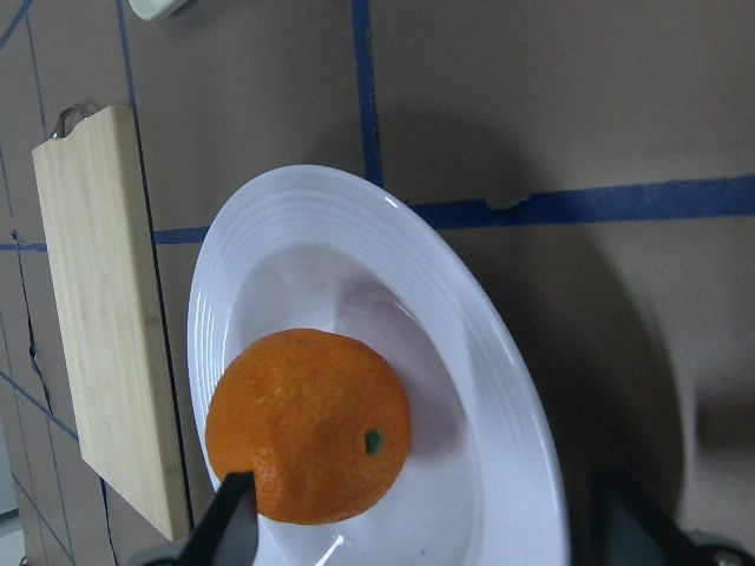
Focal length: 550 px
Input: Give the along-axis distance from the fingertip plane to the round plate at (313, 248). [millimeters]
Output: Around 62 mm forward.
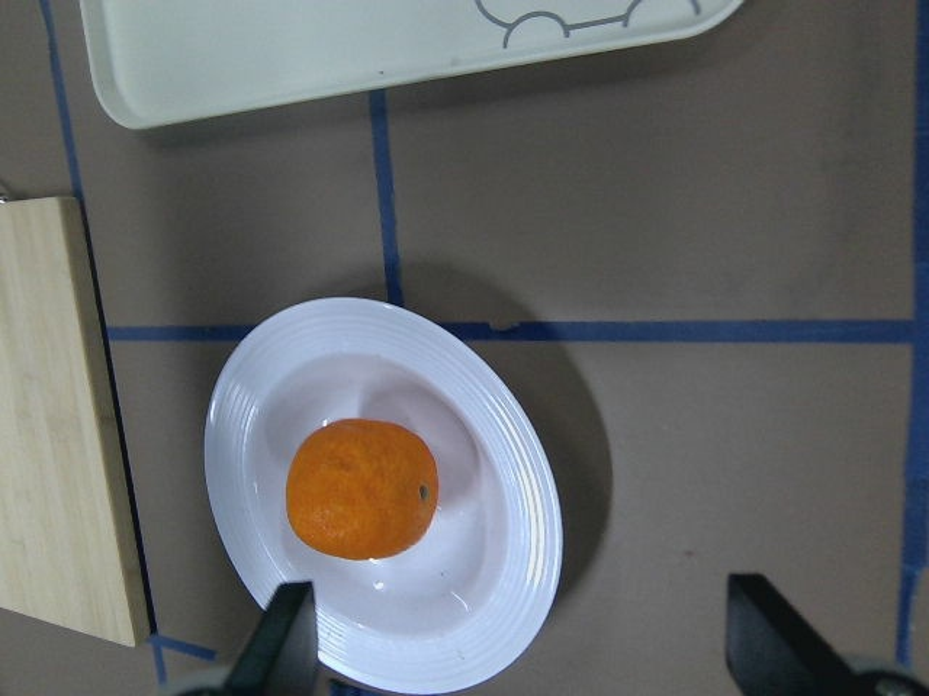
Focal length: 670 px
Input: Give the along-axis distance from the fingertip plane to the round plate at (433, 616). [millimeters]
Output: Around 207 mm forward.
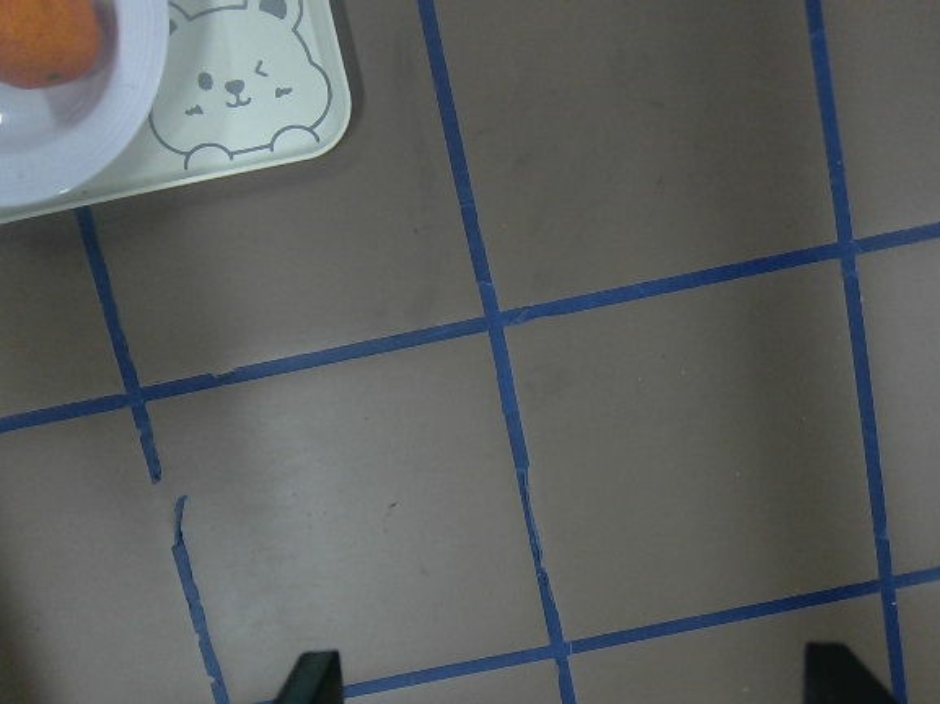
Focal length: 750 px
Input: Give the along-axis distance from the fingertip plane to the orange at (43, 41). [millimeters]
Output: Around 273 mm forward.
